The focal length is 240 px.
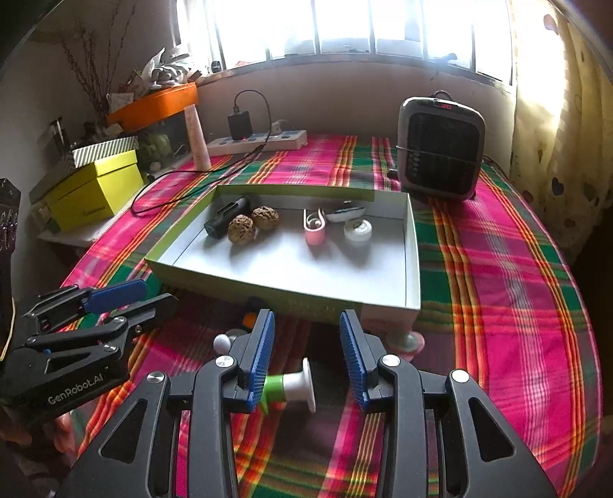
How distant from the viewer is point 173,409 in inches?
2.40

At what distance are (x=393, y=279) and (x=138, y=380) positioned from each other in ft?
0.779

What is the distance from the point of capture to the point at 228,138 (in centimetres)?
53.1

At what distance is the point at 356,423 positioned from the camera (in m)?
0.117

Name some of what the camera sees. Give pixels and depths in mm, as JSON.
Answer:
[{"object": "green-and-white spool", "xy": [291, 385], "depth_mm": 117}]

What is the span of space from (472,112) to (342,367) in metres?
0.312

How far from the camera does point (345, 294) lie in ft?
0.617

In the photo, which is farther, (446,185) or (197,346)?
(446,185)

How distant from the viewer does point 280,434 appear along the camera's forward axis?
11.6cm

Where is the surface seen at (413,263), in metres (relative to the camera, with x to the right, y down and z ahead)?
(0.086, 0.005, 0.172)

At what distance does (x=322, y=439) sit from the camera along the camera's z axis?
111 millimetres

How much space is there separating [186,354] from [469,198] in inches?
15.59

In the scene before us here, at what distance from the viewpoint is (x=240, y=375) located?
0.074 meters

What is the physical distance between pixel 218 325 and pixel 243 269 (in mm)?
62

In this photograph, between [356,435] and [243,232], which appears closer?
[356,435]

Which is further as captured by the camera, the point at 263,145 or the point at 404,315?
the point at 263,145

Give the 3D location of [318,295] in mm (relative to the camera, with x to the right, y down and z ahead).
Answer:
(9, 24, 145)

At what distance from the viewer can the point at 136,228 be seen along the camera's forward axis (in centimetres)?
31.4
